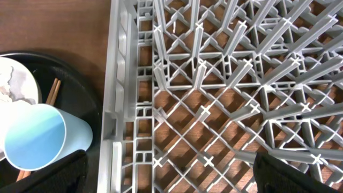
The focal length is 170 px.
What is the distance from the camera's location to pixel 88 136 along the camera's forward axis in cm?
26.8

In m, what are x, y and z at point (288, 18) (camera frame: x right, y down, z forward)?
(0.197, -0.129, 0.286)

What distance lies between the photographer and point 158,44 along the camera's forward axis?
248 mm

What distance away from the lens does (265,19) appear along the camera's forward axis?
300mm

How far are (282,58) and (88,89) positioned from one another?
1.077 feet

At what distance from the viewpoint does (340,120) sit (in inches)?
10.08

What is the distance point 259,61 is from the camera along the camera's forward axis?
0.919 ft

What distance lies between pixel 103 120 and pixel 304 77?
281 millimetres

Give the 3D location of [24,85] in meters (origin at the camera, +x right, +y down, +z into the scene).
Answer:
(-0.261, -0.019, 0.309)

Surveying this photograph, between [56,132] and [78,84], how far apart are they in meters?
0.088

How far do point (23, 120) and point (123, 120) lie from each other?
124mm

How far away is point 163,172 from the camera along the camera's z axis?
263 mm

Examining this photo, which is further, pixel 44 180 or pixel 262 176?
pixel 262 176

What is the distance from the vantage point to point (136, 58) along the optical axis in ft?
0.963

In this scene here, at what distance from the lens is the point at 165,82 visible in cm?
25.6

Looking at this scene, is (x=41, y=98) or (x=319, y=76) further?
(x=41, y=98)

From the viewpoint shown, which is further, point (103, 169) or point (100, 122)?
point (100, 122)
